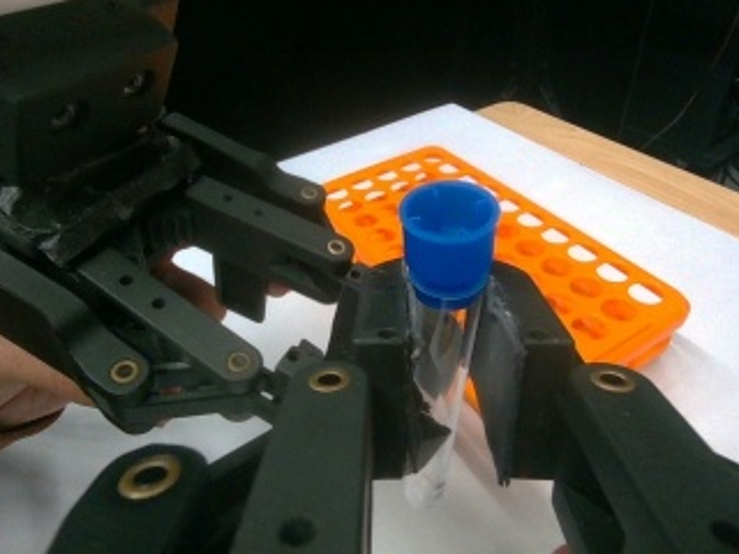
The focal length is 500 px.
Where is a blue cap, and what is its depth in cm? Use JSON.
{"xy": [449, 211], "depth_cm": 7.5}
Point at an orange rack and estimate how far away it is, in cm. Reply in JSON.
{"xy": [622, 312], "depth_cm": 27.1}
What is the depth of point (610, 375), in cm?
7.2
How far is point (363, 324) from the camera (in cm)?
7.9
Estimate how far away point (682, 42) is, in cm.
126.9
